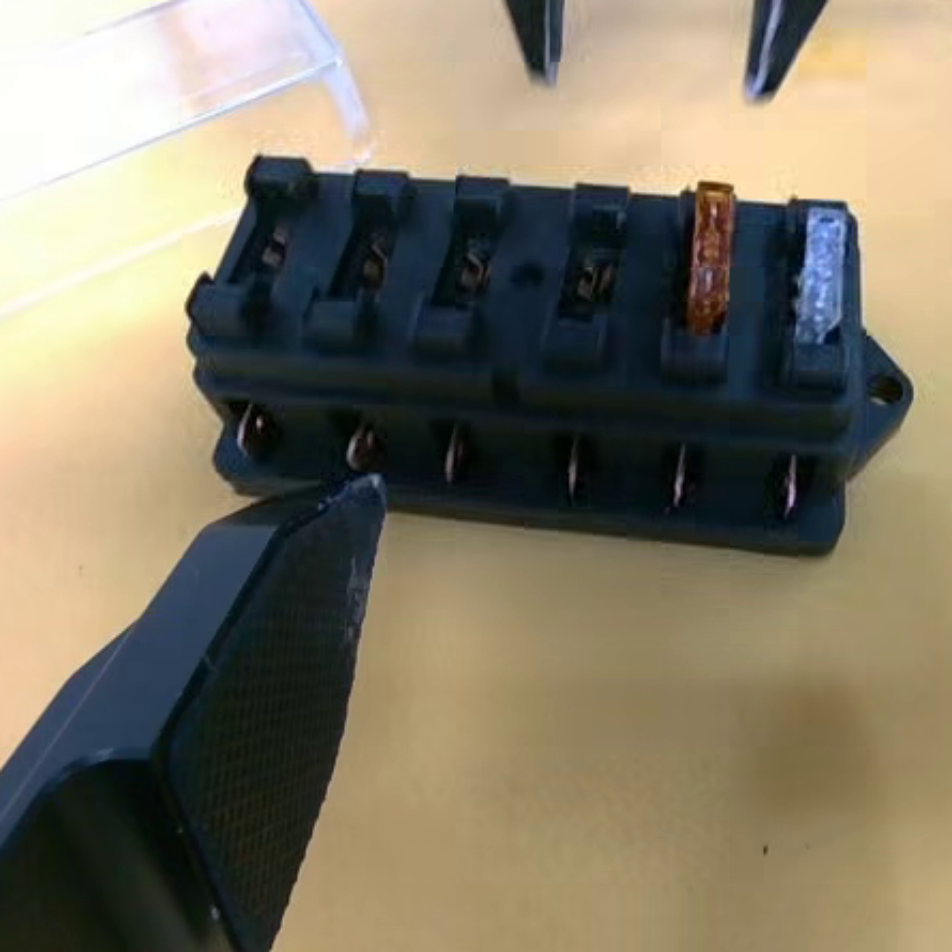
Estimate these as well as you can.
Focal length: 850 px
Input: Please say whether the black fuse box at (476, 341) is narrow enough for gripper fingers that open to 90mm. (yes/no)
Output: Yes.
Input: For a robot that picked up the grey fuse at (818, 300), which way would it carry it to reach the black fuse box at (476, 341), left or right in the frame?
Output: Left.
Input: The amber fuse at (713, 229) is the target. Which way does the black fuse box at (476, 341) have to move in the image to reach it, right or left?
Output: Right.
